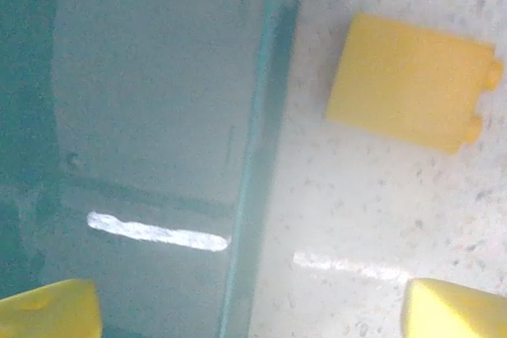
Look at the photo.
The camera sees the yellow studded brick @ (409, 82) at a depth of 125 millimetres.
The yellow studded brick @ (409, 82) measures 38 millimetres across.
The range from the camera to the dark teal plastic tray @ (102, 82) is 163 millimetres.
